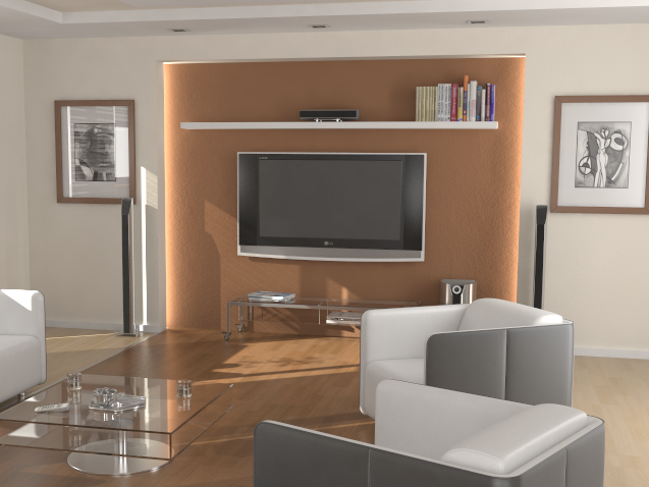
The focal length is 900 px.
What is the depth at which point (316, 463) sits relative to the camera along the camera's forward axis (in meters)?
2.79

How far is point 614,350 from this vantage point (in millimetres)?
7001

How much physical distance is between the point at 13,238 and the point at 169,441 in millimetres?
4351

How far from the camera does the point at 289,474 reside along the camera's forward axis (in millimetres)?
2856

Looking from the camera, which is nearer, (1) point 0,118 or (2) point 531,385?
(2) point 531,385

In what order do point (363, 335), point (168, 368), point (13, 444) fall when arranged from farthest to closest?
point (168, 368) > point (363, 335) > point (13, 444)

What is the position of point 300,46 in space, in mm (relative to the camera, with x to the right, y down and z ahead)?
(-198, -1583, 7305)

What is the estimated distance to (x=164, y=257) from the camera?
25.8 ft

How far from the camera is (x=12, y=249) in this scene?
770cm

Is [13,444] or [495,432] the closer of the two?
[495,432]

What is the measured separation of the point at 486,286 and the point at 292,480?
15.8ft

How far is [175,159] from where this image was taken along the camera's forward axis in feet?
25.8

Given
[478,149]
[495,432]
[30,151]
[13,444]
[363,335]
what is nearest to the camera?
[495,432]

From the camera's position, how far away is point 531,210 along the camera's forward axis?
23.1 feet

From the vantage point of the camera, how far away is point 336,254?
7.58 metres

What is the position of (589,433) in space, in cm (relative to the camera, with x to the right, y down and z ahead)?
(83, 60, 285)

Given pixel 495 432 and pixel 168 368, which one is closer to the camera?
pixel 495 432

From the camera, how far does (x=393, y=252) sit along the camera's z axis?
24.5 ft

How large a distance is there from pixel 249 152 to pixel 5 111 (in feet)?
6.80

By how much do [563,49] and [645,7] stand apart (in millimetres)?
886

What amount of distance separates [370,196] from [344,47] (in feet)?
3.97

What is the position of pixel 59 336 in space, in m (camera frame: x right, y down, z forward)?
(-2.23, 0.79, 7.53)

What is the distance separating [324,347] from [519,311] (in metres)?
2.59
